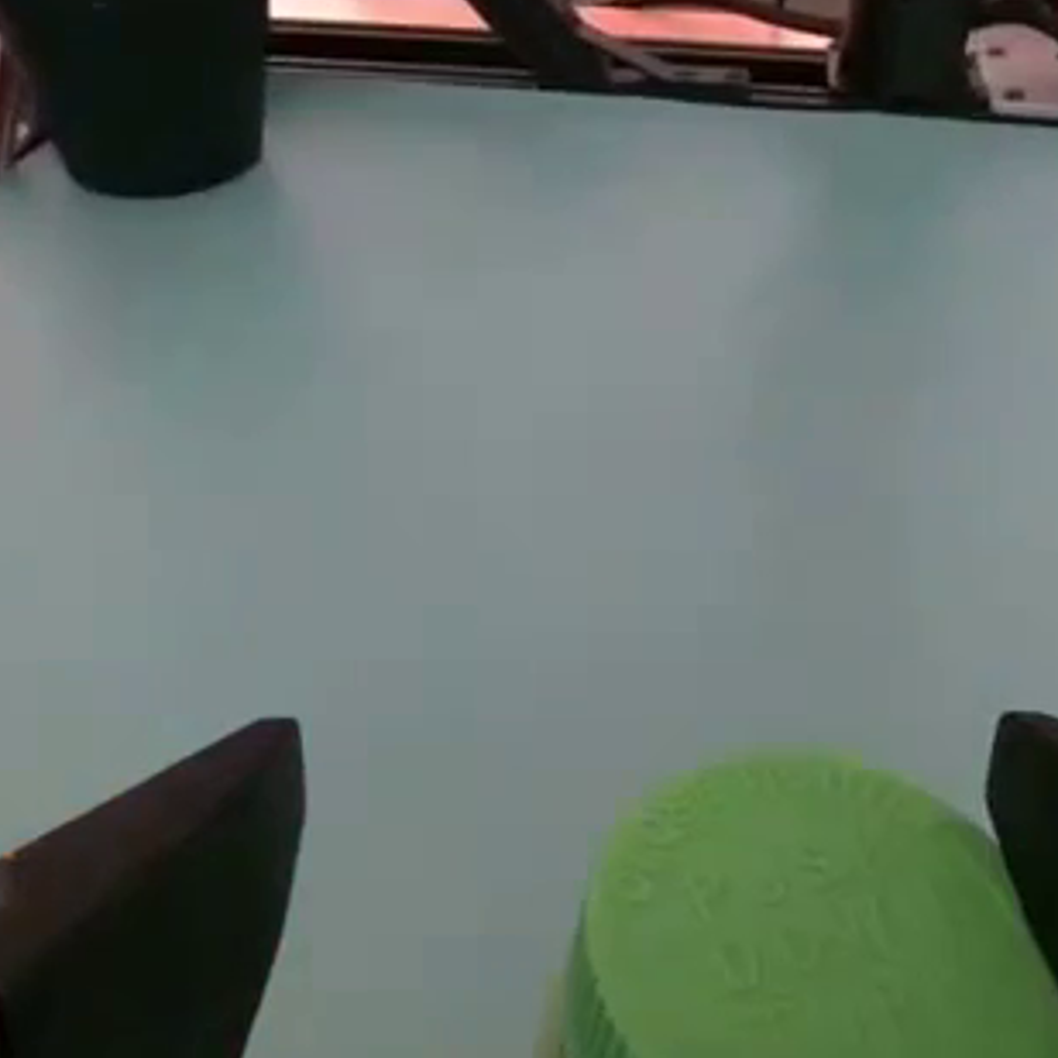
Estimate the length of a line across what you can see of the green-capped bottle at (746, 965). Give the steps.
Actual size ≈ 4.1 cm
Endpoints: (568, 965), (1045, 965)
Size in the image = 1045 - 568 = 477 px
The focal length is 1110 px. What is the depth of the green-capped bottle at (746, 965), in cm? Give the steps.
Distance from the camera = focal length × actual size / size in the image = 1110 × 4.1 / 477 = 9.5 cm
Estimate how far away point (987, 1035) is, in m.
0.09
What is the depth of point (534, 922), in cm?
20.6
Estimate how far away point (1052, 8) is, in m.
0.46
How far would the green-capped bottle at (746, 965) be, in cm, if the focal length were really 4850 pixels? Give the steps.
Distance from the camera = focal length × actual size / size in the image = 4850 × 4.1 / 477 = 41.7 cm
